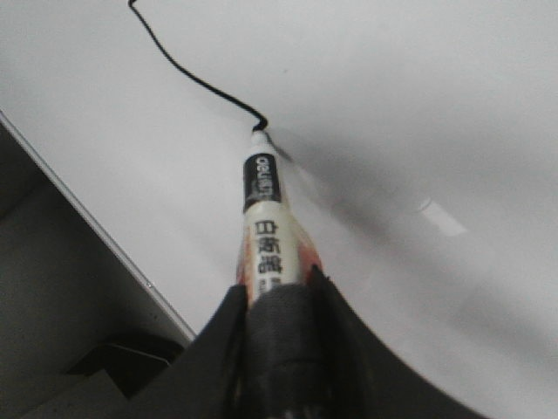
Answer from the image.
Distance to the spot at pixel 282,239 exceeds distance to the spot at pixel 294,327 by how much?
2.9 cm.
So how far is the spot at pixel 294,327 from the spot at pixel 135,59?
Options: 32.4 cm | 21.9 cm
21.9 cm
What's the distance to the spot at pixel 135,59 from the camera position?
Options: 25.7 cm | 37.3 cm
25.7 cm
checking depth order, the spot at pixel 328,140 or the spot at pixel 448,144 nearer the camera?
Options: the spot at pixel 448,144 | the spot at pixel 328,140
the spot at pixel 448,144
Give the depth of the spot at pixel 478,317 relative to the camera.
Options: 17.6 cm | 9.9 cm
17.6 cm
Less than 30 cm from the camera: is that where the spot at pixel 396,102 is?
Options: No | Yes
Yes
